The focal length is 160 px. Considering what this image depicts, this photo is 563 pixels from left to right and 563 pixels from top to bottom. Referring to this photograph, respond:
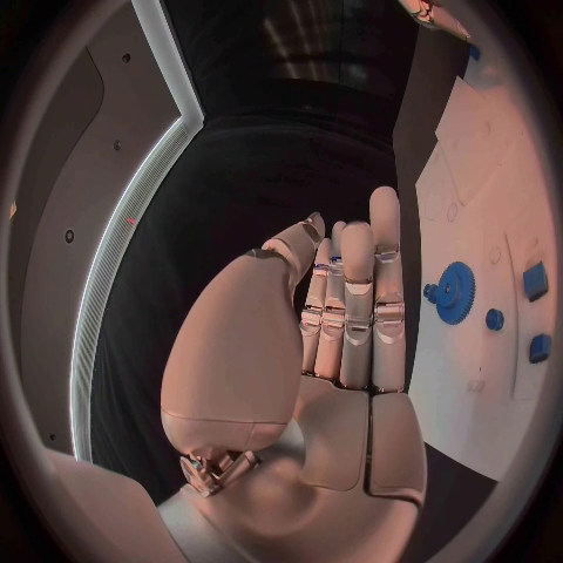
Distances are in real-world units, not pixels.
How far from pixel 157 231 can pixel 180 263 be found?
1.342 feet

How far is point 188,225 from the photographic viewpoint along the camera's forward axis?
842mm

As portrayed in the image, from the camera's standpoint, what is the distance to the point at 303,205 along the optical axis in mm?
720

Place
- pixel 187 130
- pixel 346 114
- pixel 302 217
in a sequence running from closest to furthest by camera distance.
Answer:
pixel 302 217, pixel 346 114, pixel 187 130

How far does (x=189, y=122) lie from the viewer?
1238 mm

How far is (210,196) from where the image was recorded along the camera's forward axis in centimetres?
87.7

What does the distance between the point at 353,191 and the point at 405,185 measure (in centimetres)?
40.5

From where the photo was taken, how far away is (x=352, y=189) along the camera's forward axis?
702 millimetres

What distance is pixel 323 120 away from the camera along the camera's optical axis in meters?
0.935

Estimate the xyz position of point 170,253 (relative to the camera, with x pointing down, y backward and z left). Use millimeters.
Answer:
(-134, -810, 680)

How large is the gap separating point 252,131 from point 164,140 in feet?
3.153

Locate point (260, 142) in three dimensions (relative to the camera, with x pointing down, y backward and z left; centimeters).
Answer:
(-78.9, -95.6, 16.0)

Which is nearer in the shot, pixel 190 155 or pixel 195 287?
pixel 195 287

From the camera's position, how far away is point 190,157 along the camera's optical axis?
1133 mm

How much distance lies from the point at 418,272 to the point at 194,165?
1.495 m

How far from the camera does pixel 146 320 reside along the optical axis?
0.717m

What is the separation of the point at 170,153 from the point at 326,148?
4.865 feet

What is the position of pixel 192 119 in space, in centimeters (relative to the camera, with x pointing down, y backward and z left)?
(-147.4, -125.8, 102.4)

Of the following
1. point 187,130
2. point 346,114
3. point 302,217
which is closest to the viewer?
point 302,217

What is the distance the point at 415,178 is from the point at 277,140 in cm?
95.1

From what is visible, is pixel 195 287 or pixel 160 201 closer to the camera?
pixel 195 287

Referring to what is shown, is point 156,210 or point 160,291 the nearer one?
point 160,291

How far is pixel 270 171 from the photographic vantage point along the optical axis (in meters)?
0.835
